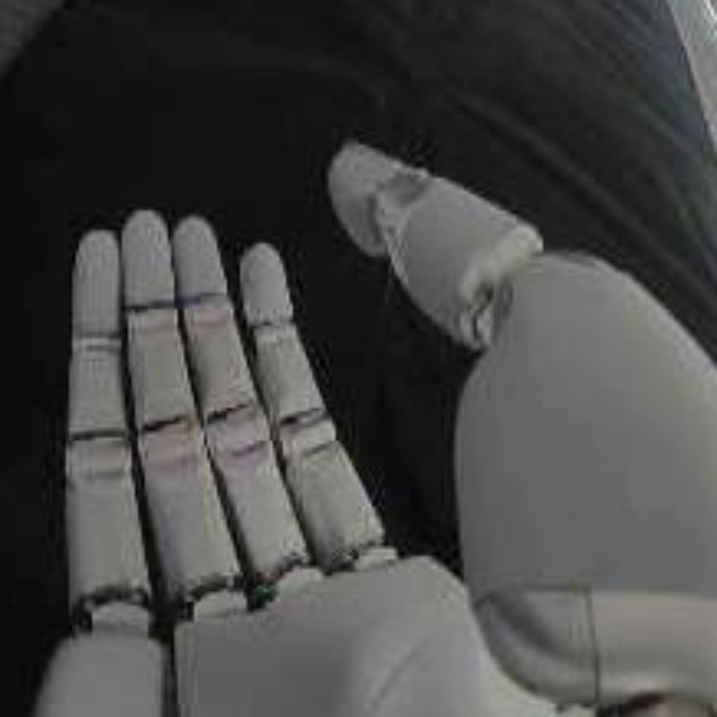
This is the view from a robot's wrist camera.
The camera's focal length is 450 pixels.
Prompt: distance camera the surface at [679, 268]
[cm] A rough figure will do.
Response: 113cm.

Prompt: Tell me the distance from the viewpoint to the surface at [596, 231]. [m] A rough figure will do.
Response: 1.00m.

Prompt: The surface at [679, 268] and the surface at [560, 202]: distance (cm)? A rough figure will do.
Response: 53cm.

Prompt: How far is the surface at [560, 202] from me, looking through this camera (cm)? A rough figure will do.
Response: 97cm.

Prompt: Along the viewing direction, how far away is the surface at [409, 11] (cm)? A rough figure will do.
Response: 95cm.

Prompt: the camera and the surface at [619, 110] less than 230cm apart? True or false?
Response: True.

